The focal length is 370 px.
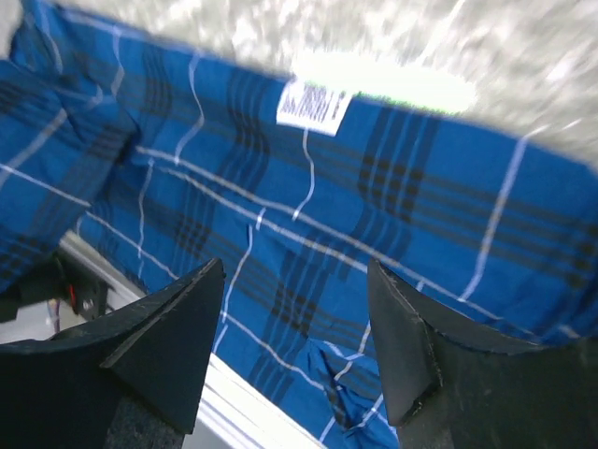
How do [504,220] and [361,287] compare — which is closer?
[504,220]

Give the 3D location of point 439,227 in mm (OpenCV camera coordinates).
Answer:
(81, 3, 224)

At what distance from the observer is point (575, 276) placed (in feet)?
0.610

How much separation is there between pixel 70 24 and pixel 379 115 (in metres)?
0.379

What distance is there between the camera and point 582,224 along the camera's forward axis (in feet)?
0.592

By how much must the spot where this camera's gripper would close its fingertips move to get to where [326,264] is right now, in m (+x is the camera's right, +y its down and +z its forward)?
(0.020, 0.011, 0.114)

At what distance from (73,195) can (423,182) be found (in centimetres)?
31.6

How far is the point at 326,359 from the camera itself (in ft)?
0.943

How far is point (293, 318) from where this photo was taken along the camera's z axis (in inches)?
11.71

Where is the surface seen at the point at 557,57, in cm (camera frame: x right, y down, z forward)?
(13.5, -8.9, 19.5)

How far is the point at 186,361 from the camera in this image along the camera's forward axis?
10.2cm

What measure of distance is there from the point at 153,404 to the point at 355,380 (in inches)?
8.75

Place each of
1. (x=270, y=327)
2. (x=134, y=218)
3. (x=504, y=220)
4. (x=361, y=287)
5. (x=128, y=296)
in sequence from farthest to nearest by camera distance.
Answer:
(x=128, y=296) → (x=134, y=218) → (x=270, y=327) → (x=361, y=287) → (x=504, y=220)

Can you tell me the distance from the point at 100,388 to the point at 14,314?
51.2 centimetres

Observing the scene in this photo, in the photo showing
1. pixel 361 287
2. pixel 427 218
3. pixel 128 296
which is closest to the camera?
pixel 427 218

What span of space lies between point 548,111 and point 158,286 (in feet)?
1.205

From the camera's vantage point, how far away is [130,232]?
390 millimetres

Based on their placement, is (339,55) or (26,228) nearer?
(339,55)

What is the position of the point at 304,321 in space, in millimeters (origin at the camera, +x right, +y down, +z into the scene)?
(-2, 79, 293)

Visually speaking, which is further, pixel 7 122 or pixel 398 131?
pixel 7 122

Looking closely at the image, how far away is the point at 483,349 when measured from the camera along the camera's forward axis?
0.197 ft

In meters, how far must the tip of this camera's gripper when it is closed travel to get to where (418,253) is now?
0.117

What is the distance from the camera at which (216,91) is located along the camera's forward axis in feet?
0.968

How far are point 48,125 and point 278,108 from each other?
0.785 ft

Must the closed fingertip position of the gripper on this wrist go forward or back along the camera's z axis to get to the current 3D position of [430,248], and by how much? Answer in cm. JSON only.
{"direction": "forward", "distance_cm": 8.2}

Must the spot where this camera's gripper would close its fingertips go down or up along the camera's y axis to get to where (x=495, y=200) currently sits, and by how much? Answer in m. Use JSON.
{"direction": "up", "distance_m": 0.031}

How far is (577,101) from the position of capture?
19.3cm
